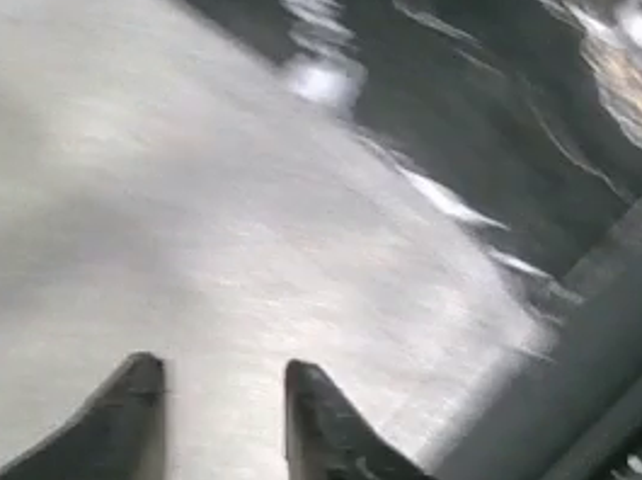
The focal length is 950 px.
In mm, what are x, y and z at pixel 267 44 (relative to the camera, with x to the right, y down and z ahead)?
(-12, -44, 214)

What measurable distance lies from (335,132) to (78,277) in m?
0.067

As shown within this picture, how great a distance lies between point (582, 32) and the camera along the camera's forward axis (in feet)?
0.754

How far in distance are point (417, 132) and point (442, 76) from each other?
14 mm

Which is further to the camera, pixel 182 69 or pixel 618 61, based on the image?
pixel 618 61

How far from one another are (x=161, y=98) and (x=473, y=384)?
100mm

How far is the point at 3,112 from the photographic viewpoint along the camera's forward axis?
0.661 feet

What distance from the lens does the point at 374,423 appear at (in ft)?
0.742

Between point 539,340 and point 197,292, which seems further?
point 539,340

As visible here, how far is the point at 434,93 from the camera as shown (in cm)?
22.3

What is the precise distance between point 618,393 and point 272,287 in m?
0.093

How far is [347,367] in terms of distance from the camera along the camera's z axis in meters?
0.222

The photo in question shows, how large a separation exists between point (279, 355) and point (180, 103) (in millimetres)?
61

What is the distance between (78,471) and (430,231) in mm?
141

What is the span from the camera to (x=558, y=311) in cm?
23.4

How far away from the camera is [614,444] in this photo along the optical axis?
0.791 ft

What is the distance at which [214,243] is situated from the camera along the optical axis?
212mm

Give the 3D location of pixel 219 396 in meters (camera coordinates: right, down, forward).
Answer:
(-0.023, 0.035, 0.211)

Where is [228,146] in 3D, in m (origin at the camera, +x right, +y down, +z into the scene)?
(-0.021, -0.021, 0.213)

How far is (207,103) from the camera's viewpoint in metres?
0.212

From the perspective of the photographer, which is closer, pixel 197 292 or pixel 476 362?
pixel 197 292
